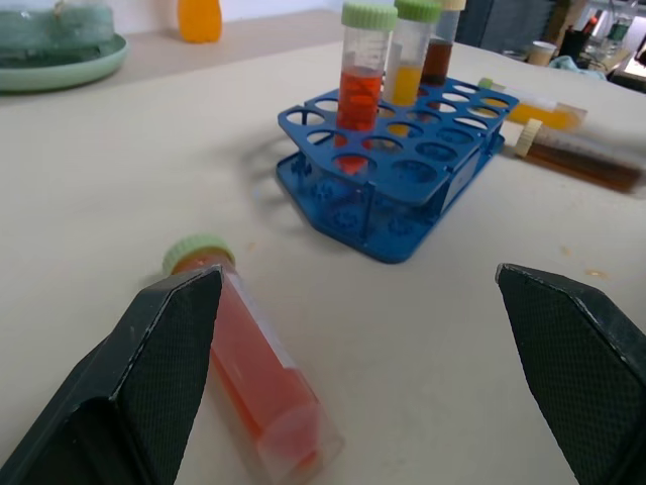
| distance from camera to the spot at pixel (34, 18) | 38.3 centimeters |
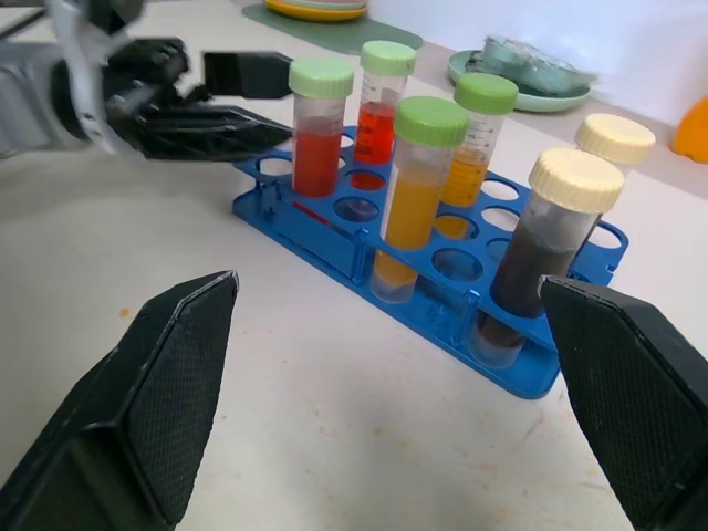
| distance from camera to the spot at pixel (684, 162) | 48.9 centimeters |
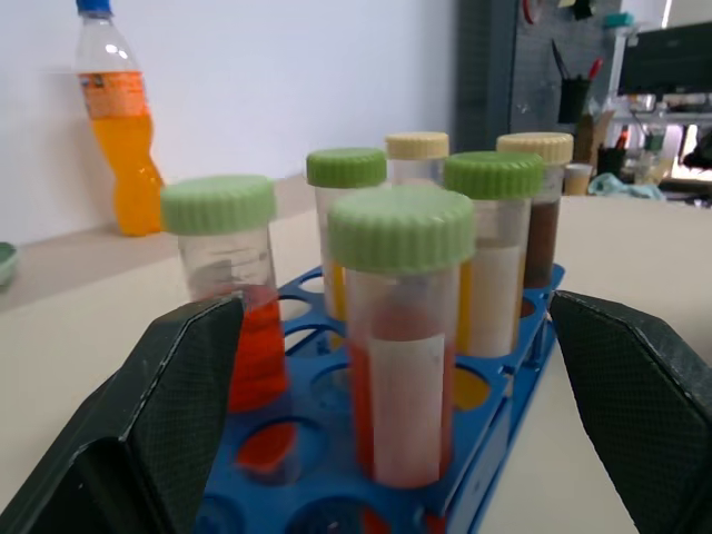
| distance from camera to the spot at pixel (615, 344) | 7.5 centimeters |
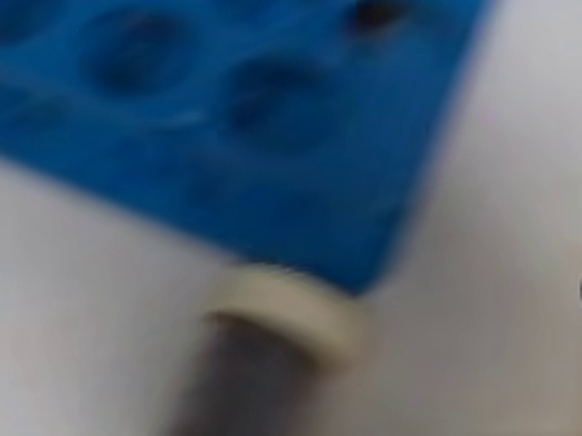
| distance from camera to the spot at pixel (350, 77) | 20.6 centimeters |
